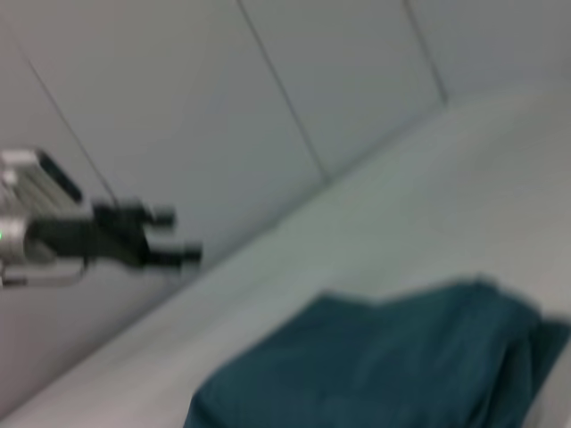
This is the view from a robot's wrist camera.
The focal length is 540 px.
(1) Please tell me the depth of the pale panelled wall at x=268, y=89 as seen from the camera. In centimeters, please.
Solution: 108.6 centimeters
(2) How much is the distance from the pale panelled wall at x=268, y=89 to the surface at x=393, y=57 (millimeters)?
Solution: 329 millimeters
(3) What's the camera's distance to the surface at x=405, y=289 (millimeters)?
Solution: 543 millimeters
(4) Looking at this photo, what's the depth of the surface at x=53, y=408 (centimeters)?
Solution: 71.8 centimeters
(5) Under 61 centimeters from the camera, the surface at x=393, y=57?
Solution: no
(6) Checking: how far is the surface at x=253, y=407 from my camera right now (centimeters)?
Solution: 47.5 centimeters
